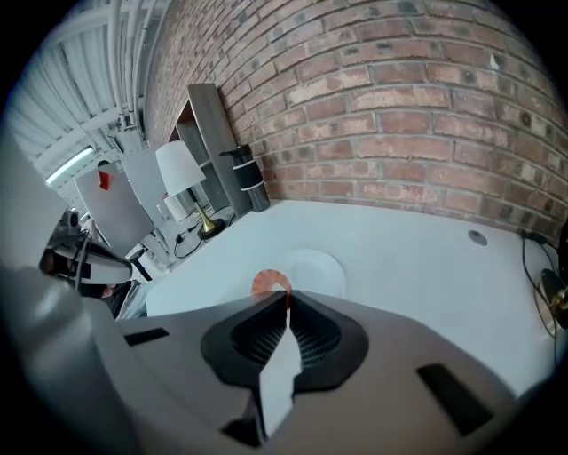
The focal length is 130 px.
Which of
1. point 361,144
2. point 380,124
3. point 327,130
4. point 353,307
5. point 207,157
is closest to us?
point 353,307

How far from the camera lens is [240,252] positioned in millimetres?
344

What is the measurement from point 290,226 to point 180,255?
0.45m

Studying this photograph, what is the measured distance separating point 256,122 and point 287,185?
26.5cm

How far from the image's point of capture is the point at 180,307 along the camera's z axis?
9.05 inches

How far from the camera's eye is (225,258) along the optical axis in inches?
13.40

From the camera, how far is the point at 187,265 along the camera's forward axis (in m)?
0.35

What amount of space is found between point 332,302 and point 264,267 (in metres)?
0.22

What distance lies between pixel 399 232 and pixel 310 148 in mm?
333

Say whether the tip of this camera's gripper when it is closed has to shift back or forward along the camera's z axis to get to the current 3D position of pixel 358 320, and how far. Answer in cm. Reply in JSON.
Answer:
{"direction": "back", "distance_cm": 4.9}

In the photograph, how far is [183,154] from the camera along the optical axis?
36.6 cm

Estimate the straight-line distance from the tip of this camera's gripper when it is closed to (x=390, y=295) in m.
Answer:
0.18

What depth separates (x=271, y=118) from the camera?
0.38 metres

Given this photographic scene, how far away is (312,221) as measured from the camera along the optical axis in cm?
37.8

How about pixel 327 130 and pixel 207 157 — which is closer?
pixel 327 130

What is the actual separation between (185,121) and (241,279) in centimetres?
80.5

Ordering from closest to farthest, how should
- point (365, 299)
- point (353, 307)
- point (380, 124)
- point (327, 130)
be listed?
point (353, 307) < point (365, 299) < point (380, 124) < point (327, 130)

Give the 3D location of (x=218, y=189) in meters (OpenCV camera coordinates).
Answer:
(-0.389, -0.206, 0.710)

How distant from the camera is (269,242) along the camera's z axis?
35.1 centimetres

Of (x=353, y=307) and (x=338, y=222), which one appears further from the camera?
(x=338, y=222)

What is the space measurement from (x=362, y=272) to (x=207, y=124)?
669 millimetres

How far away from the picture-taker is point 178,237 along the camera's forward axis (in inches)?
21.53

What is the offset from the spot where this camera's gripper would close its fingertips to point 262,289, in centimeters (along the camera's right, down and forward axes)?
(-1.6, 0.6, 1.1)

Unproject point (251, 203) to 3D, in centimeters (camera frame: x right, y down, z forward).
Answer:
(-13.8, -8.5, 51.8)

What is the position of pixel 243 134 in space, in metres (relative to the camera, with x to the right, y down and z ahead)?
(-0.178, -0.376, 0.481)

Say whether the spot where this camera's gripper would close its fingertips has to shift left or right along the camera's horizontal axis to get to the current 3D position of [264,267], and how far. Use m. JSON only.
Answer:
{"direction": "left", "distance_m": 0.042}

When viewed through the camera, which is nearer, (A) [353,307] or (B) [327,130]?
(A) [353,307]
